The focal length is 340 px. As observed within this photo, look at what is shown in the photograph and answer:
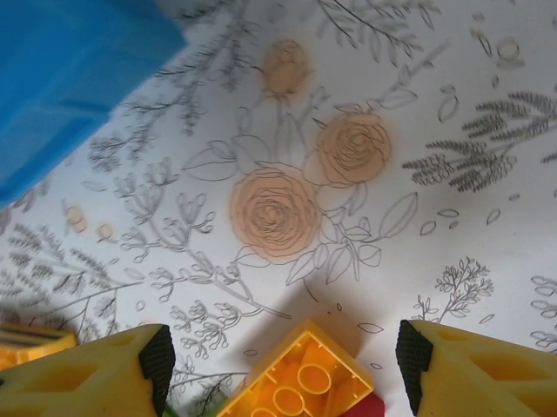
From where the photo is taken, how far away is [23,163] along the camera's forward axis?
131 mm

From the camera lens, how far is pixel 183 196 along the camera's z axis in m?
0.152

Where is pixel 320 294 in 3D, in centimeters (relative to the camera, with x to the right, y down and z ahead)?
(1.7, 3.6, 14.2)

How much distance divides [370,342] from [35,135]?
14.8 centimetres

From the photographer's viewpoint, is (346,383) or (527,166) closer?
(527,166)

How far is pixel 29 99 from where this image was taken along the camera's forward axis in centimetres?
9.6

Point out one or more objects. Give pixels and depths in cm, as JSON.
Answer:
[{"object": "yellow brick", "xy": [301, 387], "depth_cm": 13.1}]

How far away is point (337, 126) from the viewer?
0.126m

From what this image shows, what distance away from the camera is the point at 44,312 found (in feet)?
0.642

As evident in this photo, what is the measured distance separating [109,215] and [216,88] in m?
0.084

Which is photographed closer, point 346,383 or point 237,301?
point 346,383

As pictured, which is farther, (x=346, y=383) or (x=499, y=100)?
(x=346, y=383)

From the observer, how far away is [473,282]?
12.3 centimetres

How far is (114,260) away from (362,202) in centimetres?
12.6

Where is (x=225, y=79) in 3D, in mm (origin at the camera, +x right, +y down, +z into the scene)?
(-22, -51, 135)

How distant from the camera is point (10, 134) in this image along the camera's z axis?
108mm

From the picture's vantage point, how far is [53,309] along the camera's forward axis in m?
0.193

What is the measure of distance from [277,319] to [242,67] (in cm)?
10.7
